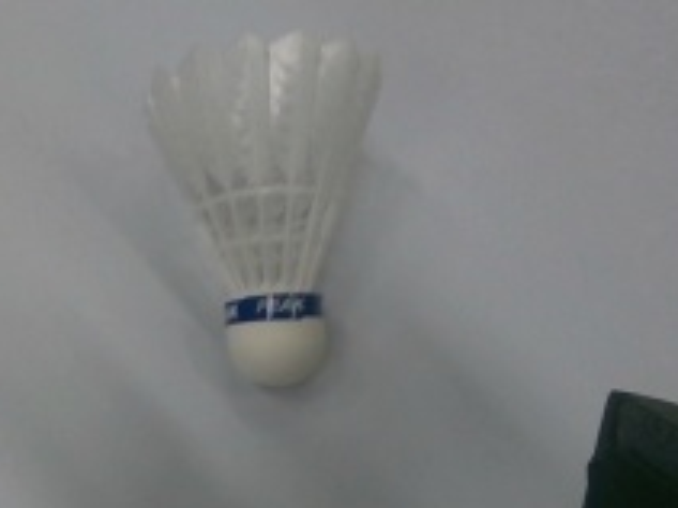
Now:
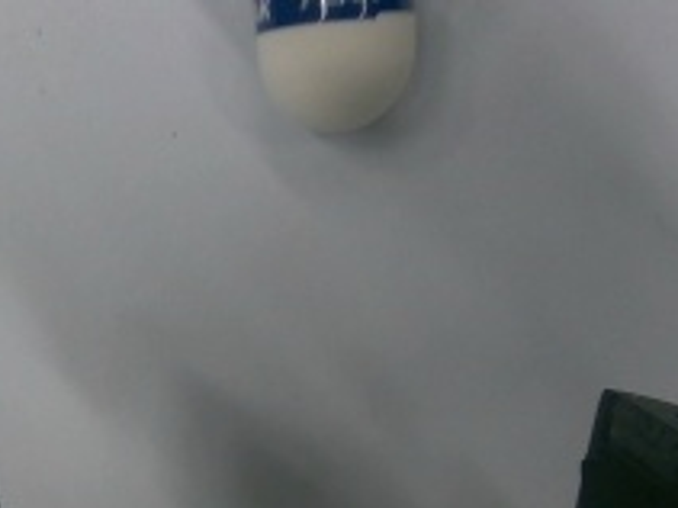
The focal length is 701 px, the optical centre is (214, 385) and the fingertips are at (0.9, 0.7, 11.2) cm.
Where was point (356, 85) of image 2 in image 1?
[291, 359]
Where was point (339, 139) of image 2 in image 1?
[280, 392]
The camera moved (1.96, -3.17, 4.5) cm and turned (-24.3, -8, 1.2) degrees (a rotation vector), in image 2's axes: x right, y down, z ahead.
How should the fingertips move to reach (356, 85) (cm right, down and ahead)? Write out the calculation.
Same point in image 1: (291, 359)
Lens distortion: small
With the camera's turn undone = (291, 359) rotated by (24.3, 8, -1.2) degrees = (405, 28)
Shift in y = 28 - 85 = -57 px
Pixels from centre = 28 - 385 = -357 px
Depth = (focal length * move down - pixels from centre * move ahead) / shift = (701 * (-3.17) - (-357) * 4.5) / (-57) = (-2222.17 - (-1606.5)) / (-57) = -615.67 / (-57) = 10.8 cm
Right of the camera = (x - centre x) * depth / focal length = (356 - 214) * 10.8 / 701 = 2.2 cm
Down from the camera = (y - centre y) * depth / focal length = (85 - 385) * 10.8 / 701 = -4.6 cm
From the fingertips = (right, down, depth) - fingertips = (2.2, -4.6, 10.8) - (0.9, 0.7, 11.2) = (1.3, -5.3, -0.4) cm
Is that point where the fingertips would close? no
